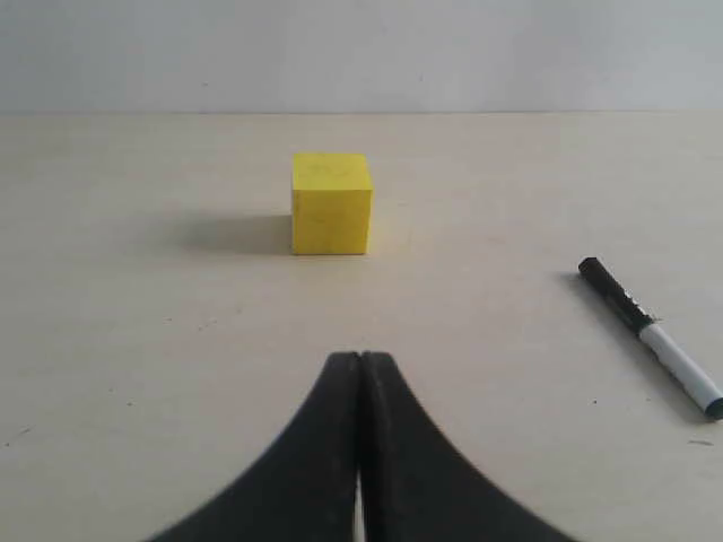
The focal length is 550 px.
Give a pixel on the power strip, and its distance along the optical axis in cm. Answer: No power strip in view.
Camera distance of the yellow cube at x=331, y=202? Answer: 41.0cm.
